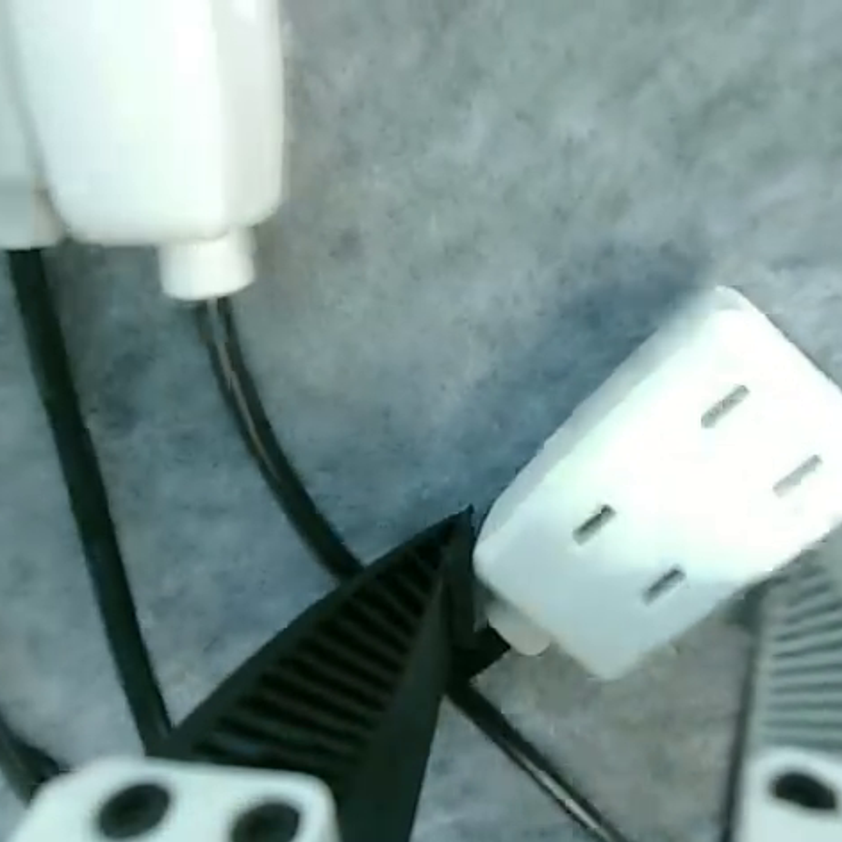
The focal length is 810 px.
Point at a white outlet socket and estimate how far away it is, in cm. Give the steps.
Location: (685, 482)
Endpoints: (575, 410), (742, 588)
Size in the image = √((742 - 575)² + (588 - 410)²) = 244 px
Real size ≈ 3.0 cm
Depth = focal length × real size / size in the image = 810 × 3.0 / 244 = 10.0 cm
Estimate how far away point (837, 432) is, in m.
0.09
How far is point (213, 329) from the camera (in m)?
0.11
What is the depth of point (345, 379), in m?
0.11
